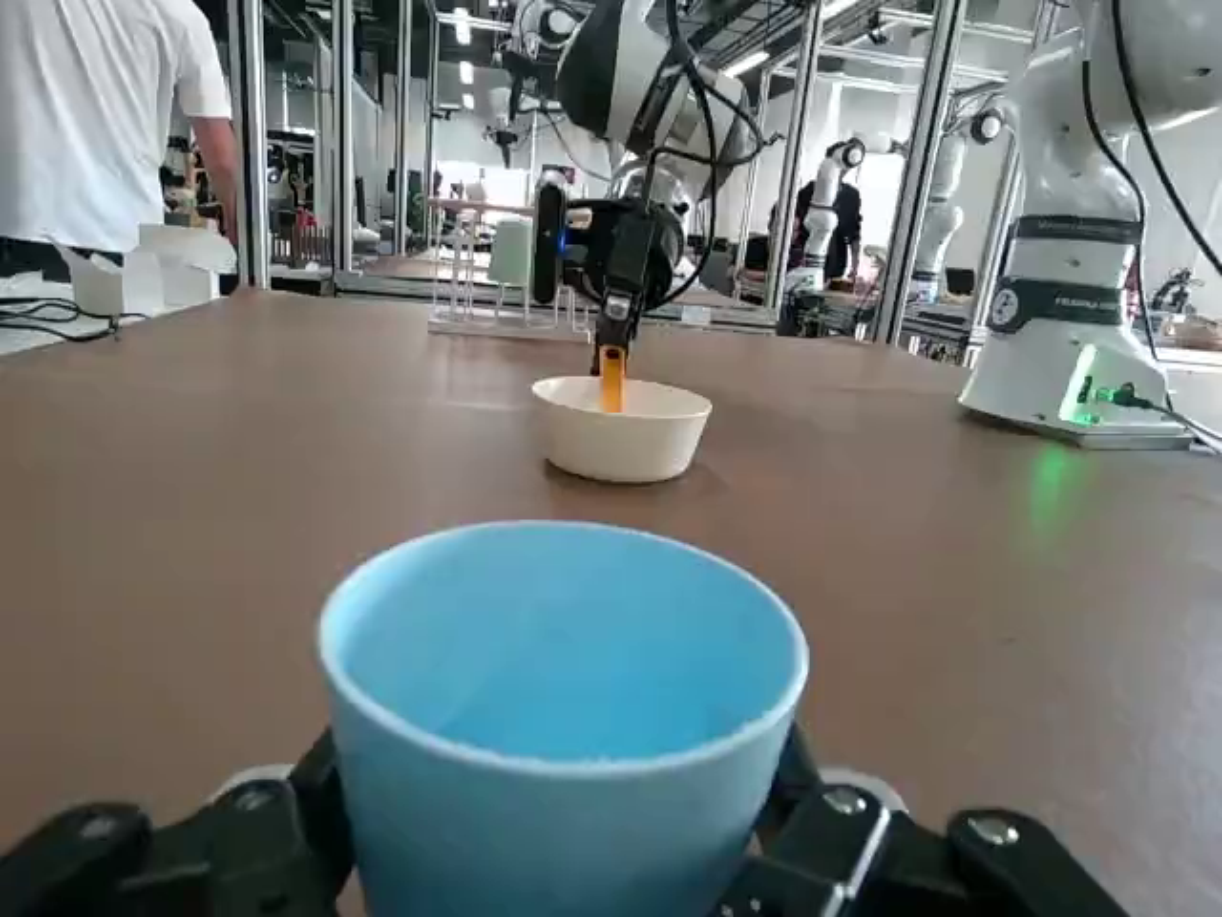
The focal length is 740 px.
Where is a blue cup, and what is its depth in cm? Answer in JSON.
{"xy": [562, 696], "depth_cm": 15.8}
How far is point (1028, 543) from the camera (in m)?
0.432
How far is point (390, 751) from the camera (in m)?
0.093
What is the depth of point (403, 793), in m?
0.095
